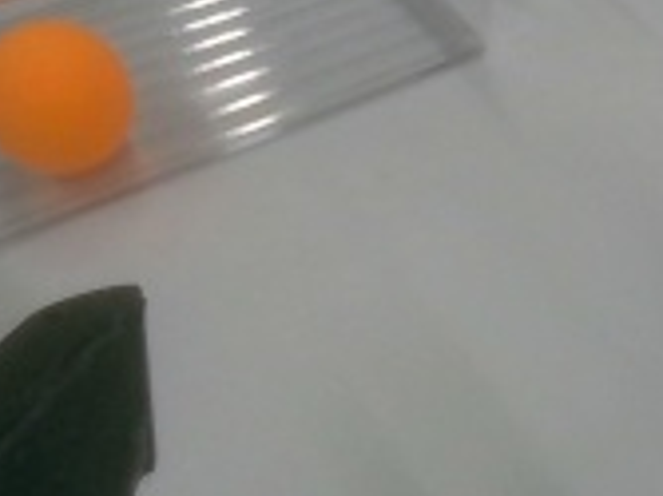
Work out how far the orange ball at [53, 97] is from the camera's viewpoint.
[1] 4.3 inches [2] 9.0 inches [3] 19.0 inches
[2] 9.0 inches
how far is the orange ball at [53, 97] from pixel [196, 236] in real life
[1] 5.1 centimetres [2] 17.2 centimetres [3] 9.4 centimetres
[1] 5.1 centimetres
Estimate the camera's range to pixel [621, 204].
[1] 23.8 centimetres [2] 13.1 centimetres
[1] 23.8 centimetres
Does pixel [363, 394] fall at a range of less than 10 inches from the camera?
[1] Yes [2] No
[1] Yes
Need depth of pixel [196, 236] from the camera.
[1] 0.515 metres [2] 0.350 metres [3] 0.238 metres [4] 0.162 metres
[3] 0.238 metres
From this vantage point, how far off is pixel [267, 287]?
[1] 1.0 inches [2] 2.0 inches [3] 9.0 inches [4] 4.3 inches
[3] 9.0 inches
